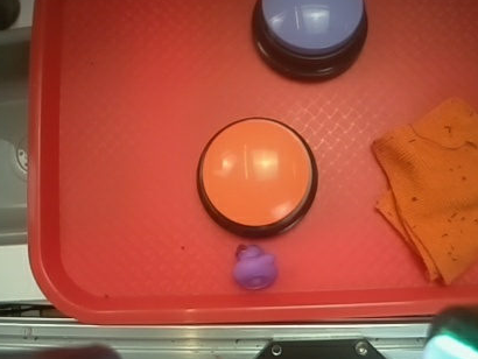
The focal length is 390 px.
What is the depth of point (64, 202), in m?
0.281
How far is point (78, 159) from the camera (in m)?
0.283
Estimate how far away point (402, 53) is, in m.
0.296
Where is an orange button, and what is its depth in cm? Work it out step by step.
Location: (257, 175)
Opposite edges: (198, 177), (317, 177)
Apparent size = 317 - 198 = 119 px
Real size ≈ 8.0 cm
Depth = focal length · real size / apparent size = 390 · 8.0 / 119 = 26.2 cm
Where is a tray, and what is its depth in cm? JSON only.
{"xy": [58, 155], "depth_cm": 28.2}
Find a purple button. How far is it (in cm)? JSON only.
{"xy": [313, 11], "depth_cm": 26.1}
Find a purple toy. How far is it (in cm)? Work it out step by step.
Location: (254, 269)
Opposite edges: (255, 245), (255, 289)
Apparent size = 289 - 245 = 44 px
Real size ≈ 3.1 cm
Depth = focal length · real size / apparent size = 390 · 3.1 / 44 = 27.5 cm
